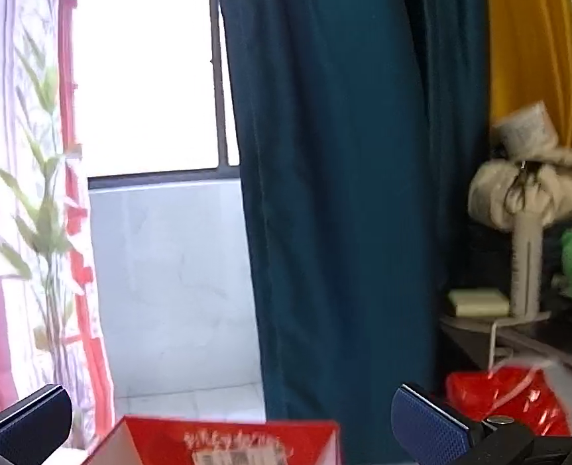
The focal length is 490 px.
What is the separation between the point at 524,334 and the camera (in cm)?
61.1

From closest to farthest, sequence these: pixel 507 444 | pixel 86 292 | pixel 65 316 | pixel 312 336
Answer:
pixel 507 444 → pixel 312 336 → pixel 65 316 → pixel 86 292

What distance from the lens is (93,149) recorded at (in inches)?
90.81

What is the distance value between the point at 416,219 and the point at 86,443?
3.303 feet

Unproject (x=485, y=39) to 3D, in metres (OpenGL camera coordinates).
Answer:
(0.384, 0.369, -0.838)

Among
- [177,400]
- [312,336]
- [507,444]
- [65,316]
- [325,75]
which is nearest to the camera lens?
[507,444]

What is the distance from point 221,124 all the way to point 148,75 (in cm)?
44.8

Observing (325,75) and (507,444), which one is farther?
(325,75)

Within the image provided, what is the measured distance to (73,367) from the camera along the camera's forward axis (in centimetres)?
112.4

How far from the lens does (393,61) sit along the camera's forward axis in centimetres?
65.6

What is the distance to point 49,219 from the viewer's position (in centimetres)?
107.2

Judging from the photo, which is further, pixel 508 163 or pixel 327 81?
pixel 508 163

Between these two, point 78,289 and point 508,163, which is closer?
point 508,163

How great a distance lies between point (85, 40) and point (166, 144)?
0.71 meters

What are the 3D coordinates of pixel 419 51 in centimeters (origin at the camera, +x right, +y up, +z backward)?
(21.2, 28.4, -72.1)

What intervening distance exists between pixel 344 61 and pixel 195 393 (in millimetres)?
2011

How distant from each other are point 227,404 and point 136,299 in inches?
26.05

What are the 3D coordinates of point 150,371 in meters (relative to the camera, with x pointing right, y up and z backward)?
(-0.665, -0.683, -2.311)

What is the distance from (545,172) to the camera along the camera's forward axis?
2.317ft

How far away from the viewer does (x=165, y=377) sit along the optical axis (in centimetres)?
232.6

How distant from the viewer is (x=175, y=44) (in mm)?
2360

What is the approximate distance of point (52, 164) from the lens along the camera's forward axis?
108.7 cm

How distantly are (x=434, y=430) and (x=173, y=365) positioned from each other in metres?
2.38
